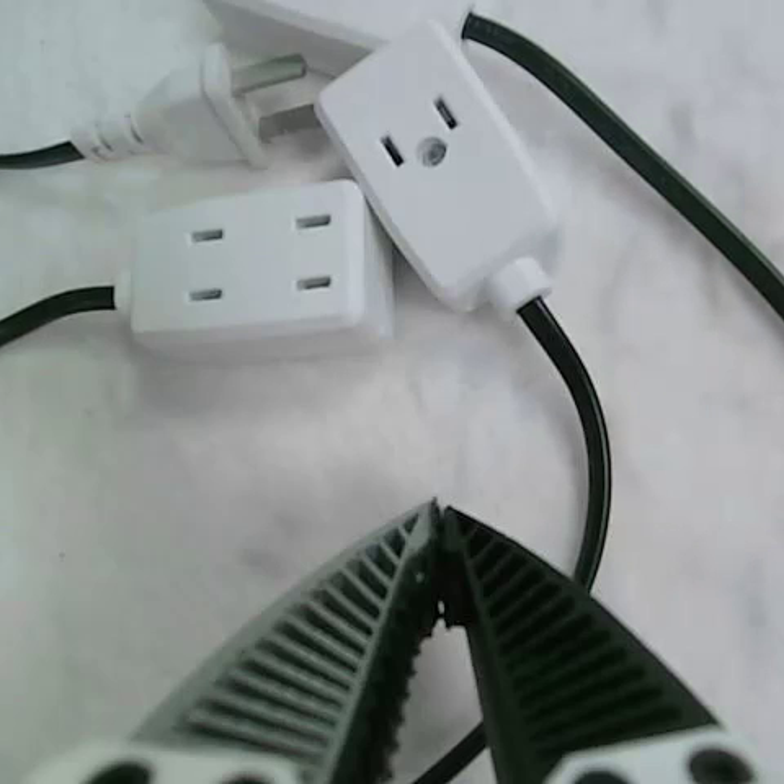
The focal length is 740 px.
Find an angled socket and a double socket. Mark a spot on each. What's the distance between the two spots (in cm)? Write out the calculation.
Angled socket: pixel (436, 155), depth ~ 13.7 cm
Double socket: pixel (263, 270), depth ~ 13.7 cm
Difference in the image plane ~ 3.8 cm
Depth difference = 13.7 - 13.7 = 0.0 cm
Total distance = sqrt(difference in the image plane**2 + depth difference**2) = sqrt(3.8**2 + 0.0**2) = 3.8 cm
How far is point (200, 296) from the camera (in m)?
0.140
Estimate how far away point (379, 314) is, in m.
0.144
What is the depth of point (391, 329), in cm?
15.1
